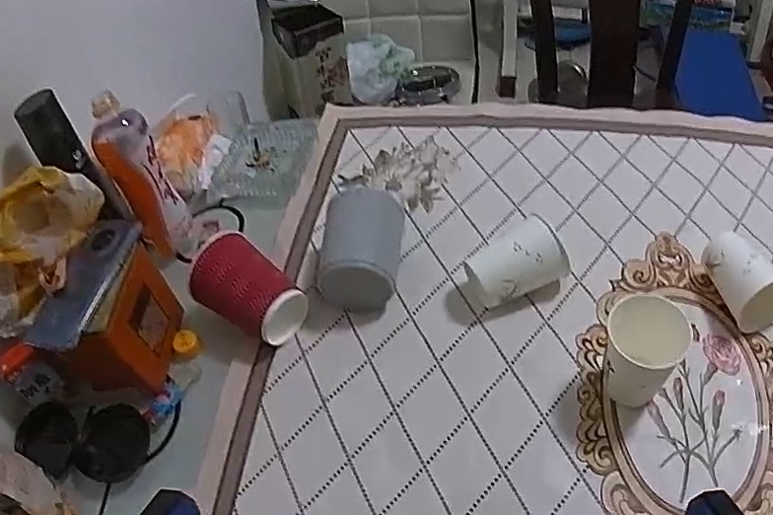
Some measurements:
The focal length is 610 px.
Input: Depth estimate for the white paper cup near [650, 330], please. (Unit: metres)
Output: 0.490 m.
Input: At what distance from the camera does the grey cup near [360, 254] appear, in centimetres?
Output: 57.7 cm.
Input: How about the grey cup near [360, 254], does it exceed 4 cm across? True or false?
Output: True.
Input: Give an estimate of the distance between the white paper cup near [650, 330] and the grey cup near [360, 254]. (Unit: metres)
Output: 0.277 m.
